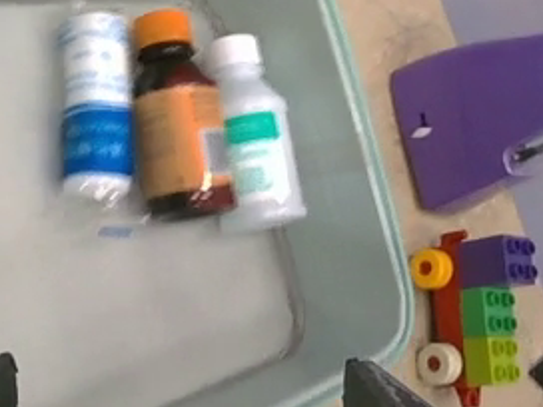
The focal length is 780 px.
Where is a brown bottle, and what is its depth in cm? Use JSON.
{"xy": [182, 168], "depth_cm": 35.8}
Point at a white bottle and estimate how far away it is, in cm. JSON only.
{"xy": [268, 200], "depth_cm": 38.7}
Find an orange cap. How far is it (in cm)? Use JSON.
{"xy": [160, 24], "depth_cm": 37.3}
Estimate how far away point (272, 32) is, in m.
0.41
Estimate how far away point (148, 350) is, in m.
0.38
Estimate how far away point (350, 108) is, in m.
0.39
